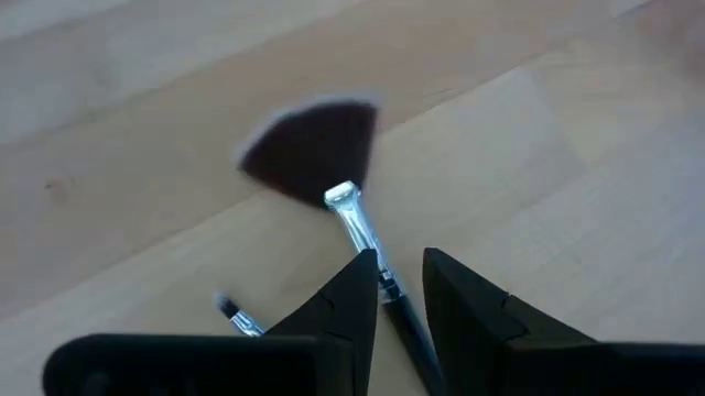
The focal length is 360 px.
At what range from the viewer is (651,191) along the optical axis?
135 mm

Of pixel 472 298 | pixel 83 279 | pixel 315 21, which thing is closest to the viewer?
pixel 472 298

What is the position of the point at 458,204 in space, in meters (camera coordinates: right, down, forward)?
(0.036, 0.001, 0.124)

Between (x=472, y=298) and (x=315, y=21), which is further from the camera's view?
(x=315, y=21)

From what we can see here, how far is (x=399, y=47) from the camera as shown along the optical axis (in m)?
0.131

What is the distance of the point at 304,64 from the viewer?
12.5cm

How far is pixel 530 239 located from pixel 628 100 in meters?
0.072

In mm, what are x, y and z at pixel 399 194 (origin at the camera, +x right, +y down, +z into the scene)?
(15, -3, 122)

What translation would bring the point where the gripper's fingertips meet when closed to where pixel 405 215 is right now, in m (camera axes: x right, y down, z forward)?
(0.007, -0.015, 0.012)

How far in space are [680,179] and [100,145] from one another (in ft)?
0.685

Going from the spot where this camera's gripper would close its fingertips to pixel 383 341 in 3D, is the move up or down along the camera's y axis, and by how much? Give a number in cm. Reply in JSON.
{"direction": "down", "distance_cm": 2.6}

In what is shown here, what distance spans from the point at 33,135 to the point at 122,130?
26mm

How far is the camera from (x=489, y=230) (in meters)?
0.124

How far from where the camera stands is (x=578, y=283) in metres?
0.125

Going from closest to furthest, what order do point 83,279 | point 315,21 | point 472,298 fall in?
point 472,298
point 83,279
point 315,21

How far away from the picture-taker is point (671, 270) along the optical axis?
131 millimetres

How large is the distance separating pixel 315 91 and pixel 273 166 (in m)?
0.030

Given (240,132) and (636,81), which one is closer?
(240,132)

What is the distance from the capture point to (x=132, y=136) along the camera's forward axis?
114 mm

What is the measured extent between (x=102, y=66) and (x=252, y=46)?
49 millimetres

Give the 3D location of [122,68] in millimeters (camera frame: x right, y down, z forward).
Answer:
(-77, -44, 117)

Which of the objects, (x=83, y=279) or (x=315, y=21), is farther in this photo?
(x=315, y=21)

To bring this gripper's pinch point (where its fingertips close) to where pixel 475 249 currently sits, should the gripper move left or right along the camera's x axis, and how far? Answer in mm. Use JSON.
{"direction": "right", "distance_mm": 31}

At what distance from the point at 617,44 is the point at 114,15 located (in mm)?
189

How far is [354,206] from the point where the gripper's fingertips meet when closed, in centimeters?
2.2

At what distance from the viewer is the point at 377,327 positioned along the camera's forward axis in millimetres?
115

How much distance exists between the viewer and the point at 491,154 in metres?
0.129
